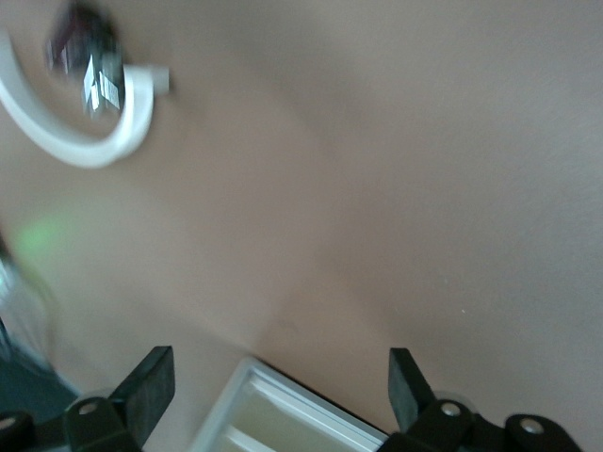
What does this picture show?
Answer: A blurry view of a plain beige-grey surface with black gripper fingers at the bottom, a white curved object at the upper left and a white-framed object at the bottom.
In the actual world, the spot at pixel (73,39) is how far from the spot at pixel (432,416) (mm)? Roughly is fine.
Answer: 353 mm.
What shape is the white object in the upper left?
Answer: A curved arc
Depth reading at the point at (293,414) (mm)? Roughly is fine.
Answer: 437 mm.
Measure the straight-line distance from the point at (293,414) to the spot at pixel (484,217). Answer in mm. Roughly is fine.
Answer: 319 mm.
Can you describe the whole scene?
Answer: A smooth beige-grey surface fills most of the view, with soft shadows and a faint green glow on the left. A white curved piece with a dark, shiny object beside it is at the upper left, and part of a white-framed object shows at the bottom. Two black gripper fingers reach in from the bottom corners.
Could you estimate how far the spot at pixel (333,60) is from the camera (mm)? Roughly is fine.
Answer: 256 mm.
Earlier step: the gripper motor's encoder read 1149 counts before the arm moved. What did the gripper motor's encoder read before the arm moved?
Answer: 1149 counts
